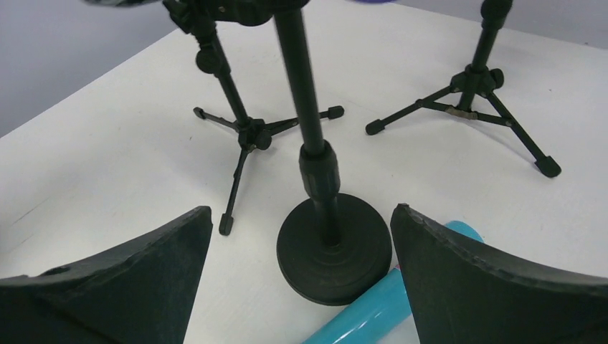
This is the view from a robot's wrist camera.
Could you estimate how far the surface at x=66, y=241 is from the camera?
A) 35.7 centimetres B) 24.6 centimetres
A
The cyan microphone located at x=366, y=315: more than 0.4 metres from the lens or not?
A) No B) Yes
A
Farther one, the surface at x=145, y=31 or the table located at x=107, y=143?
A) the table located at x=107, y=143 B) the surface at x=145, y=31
B
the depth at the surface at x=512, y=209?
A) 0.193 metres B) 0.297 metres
B
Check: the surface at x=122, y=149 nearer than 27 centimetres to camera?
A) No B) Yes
A
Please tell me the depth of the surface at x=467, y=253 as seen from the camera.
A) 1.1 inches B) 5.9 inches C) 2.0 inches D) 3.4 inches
D
